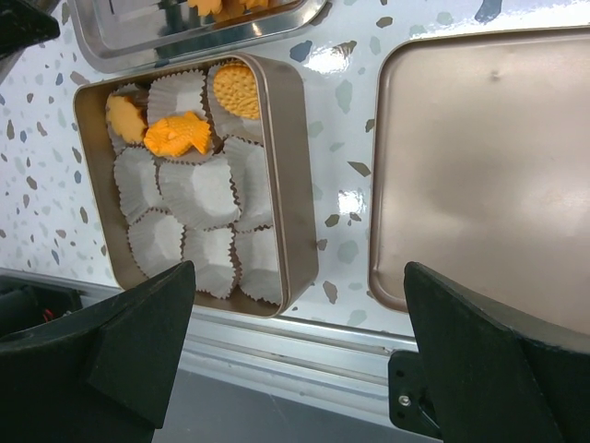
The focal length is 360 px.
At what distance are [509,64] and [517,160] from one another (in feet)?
0.183

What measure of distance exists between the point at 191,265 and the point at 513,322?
0.373ft

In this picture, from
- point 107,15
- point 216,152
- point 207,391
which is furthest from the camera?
point 207,391

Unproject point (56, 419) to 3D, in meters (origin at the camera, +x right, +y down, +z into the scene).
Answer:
(-0.046, 0.036, 0.067)

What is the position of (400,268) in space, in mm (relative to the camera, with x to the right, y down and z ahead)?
(74, 31, 272)

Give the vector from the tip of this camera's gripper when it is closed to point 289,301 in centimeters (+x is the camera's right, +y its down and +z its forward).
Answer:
(-0.8, 3.5, 11.2)

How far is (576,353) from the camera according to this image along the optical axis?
0.056 m

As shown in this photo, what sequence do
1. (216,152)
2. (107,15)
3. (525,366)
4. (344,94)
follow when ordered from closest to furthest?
(525,366), (344,94), (216,152), (107,15)

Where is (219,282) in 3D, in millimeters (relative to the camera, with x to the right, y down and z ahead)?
(-75, 51, 331)

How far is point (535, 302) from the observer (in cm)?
23.7

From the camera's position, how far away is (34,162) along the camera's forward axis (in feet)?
1.447

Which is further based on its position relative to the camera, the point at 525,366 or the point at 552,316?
the point at 552,316

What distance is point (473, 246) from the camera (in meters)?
0.244

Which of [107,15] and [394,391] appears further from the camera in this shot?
[107,15]

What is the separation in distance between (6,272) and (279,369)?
0.479 metres

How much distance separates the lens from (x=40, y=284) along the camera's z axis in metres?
0.501

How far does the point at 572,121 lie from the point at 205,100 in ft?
0.782

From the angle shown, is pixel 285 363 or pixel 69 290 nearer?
pixel 285 363

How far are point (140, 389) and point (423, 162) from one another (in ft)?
0.690

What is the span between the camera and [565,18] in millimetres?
193

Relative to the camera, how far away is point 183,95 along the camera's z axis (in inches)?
12.07

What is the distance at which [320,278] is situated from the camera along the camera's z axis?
0.307 meters

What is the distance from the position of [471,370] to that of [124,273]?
0.330 meters

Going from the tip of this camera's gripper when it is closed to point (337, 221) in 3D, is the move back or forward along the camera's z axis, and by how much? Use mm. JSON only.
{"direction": "forward", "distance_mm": 136}

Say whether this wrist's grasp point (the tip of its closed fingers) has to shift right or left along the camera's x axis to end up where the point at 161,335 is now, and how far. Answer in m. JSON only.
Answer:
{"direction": "left", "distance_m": 0.043}

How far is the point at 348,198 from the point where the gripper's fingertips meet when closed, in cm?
13.8

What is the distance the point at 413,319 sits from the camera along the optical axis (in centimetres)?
13.8
